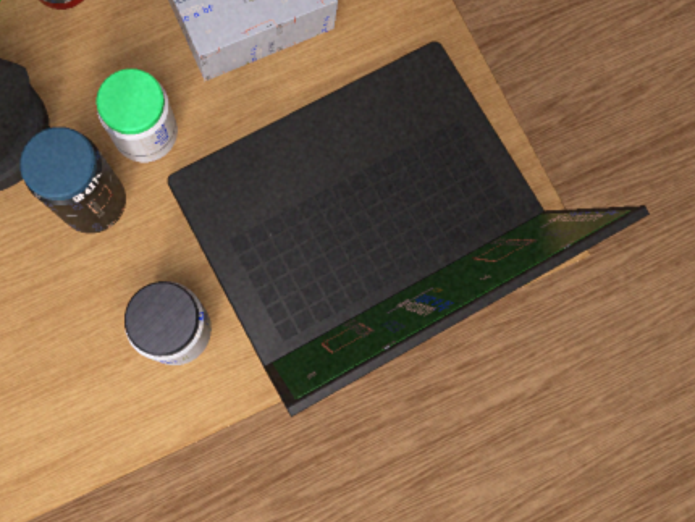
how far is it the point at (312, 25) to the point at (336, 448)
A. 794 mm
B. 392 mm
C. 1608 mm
A

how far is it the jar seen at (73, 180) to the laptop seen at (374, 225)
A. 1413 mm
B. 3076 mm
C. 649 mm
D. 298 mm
D

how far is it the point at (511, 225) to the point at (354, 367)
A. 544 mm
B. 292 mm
B

